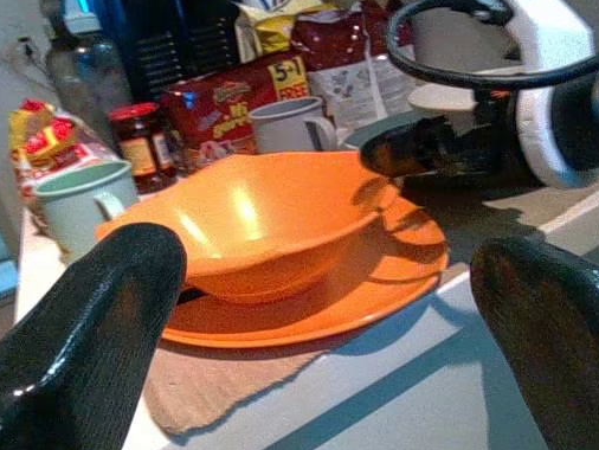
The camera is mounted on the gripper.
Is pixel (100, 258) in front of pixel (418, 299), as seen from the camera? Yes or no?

yes

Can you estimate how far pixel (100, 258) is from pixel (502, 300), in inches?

Roughly 2.9in.

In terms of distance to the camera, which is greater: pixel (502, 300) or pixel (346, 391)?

Pixel (346, 391) is the farther one.

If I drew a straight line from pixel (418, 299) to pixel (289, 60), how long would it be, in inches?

Just about 16.1in.

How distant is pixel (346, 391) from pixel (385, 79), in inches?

roughly 18.5in

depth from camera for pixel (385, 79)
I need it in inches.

24.9in.

